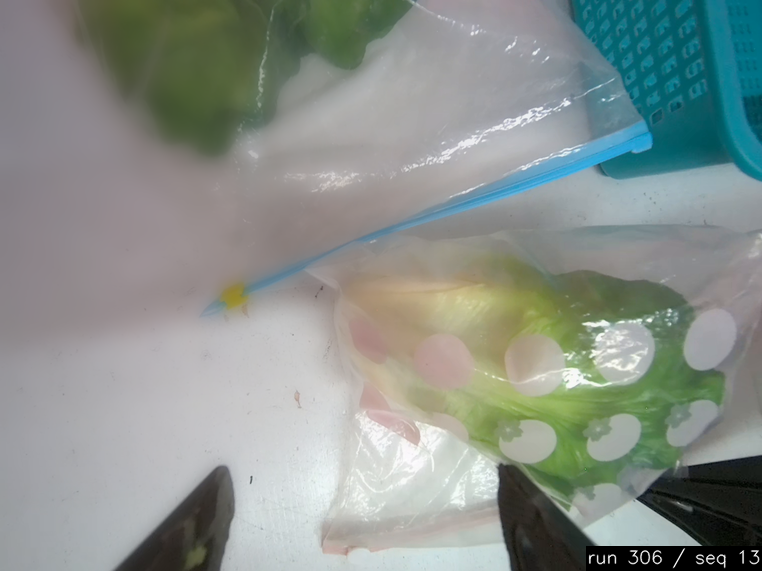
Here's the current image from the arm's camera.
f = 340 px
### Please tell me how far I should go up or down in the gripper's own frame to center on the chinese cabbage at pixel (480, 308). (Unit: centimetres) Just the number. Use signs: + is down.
-1.7

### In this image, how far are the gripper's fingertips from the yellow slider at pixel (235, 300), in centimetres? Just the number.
14.9

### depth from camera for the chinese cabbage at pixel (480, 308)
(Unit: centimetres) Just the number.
14.8

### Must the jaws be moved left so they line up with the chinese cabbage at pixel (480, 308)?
no

